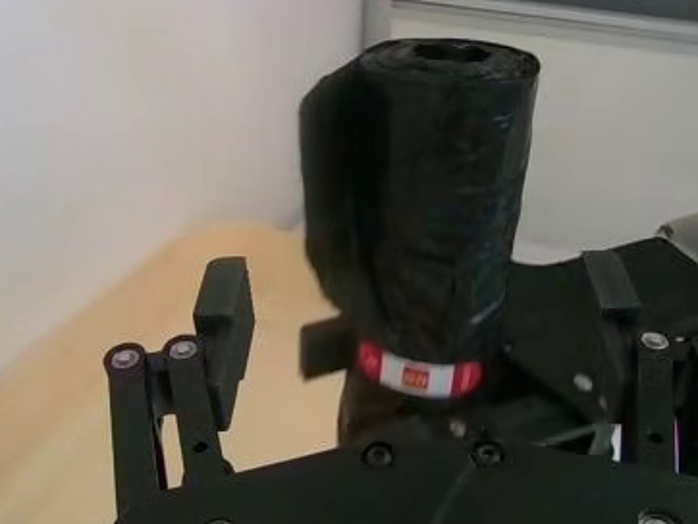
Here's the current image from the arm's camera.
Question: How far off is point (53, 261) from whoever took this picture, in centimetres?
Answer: Approximately 53.5 centimetres.

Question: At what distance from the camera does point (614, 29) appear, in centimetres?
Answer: Approximately 89.6 centimetres.

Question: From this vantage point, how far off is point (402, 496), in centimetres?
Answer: Approximately 12.4 centimetres.

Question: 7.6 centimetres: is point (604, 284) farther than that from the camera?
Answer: Yes.

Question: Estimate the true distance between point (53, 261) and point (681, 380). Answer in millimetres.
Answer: Approximately 472 millimetres.

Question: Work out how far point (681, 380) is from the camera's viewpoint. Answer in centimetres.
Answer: Approximately 14.9 centimetres.

